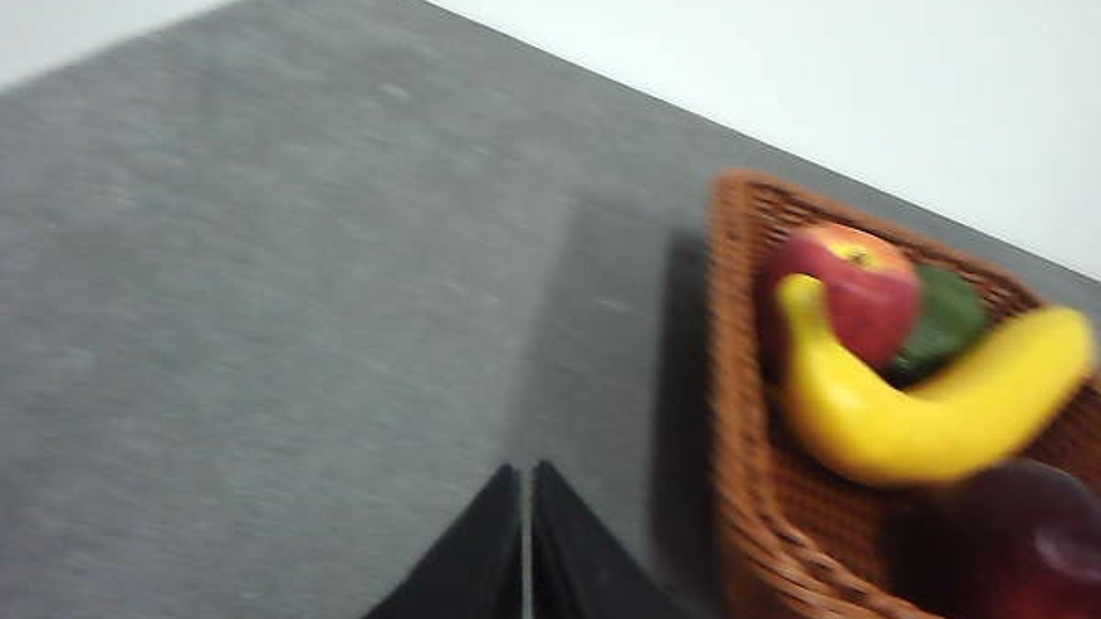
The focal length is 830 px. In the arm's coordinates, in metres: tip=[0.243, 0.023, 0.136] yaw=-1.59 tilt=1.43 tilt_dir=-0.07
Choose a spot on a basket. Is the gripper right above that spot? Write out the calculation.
Basket: at (789, 579)
Going straight down, the gripper lands: below the picture
Gap right in the picture ≈ 0.091 m
Gap up in the picture ≈ 0.059 m
Picture right, in the arm's axes = (cos(yaw), sin(yaw)) = (cos(-1.59), sin(-1.59)) = (-0.019, -1.000)
Picture up, in the arm's axes = (-sin(yaw), cos(yaw)) = (1.000, -0.019)
Move = gap right × picture right + gap up × picture up = 0.091 × (-0.019, -1.000) + 0.059 × (1.000, -0.019) = (0.057, -0.092) m
Target = tip + move = (0.243, 0.023) + (0.057, -0.092) = (0.300, -0.069) m
Length of the move = √(0.057² + (-0.092)²) = 0.108 m
Lined up (within 0.02 m)? 0.108 ≥ 0.02, so no
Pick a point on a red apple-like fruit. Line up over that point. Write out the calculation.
Red apple-like fruit: at (852, 287)
Going straight down, the gripper lands: below the picture
Gap right in the picture ≈ 0.151 m
Gap up in the picture ≈ 0.207 m
Picture right, in the arm's axes = (cos(yaw), sin(yaw)) = (cos(-1.59), sin(-1.59)) = (-0.019, -1.000)
Picture up, in the arm's axes = (-sin(yaw), cos(yaw)) = (1.000, -0.019)
Move = gap right × picture right + gap up × picture up = 0.151 × (-0.019, -1.000) + 0.207 × (1.000, -0.019) = (0.204, -0.155) m
Target = tip + move = (0.243, 0.023) + (0.204, -0.155) = (0.447, -0.132) m
Length of the move = √(0.204² + (-0.155)²) = 0.256 m
Lined up already (within 0.02 m)? 0.256 ≥ 0.02, so no
